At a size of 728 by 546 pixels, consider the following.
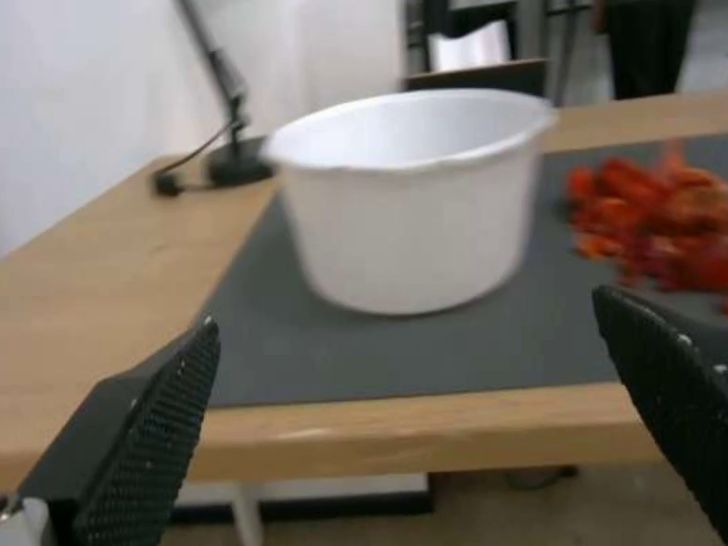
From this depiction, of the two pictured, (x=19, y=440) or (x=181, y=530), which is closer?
(x=19, y=440)

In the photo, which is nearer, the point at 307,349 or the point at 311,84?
the point at 307,349

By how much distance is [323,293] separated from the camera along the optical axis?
353mm

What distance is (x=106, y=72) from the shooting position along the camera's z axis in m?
0.884

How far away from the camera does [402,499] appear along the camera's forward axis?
3.678 ft

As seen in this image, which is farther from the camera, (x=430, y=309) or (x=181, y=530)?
(x=181, y=530)

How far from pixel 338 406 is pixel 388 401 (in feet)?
0.098

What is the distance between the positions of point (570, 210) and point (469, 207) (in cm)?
17.4

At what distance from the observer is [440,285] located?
323mm

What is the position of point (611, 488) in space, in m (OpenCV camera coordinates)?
(0.611, 0.399, 1.104)

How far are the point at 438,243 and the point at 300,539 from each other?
93.4 cm

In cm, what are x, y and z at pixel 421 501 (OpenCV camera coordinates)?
(14.3, 42.1, 111.3)

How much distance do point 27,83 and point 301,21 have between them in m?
0.575

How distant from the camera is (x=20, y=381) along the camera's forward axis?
0.343 m

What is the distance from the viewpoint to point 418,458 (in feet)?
0.840

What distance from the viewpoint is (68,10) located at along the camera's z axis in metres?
0.871

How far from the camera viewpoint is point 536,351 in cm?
28.6

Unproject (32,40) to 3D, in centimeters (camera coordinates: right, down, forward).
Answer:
(-66.0, -34.8, 89.5)

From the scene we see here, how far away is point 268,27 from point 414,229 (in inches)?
26.80

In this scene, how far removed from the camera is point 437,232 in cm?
30.7

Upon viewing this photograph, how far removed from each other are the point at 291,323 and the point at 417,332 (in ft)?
0.320
